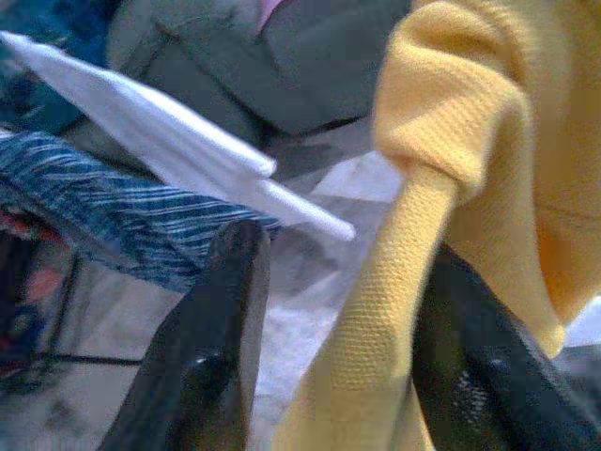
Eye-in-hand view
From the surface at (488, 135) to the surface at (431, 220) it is 0.019 m.
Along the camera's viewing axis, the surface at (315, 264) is 0.939 m out.
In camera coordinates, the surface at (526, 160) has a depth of 0.077 m.
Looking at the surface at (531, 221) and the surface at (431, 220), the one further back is the surface at (531, 221).
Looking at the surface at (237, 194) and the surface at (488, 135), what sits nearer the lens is the surface at (488, 135).
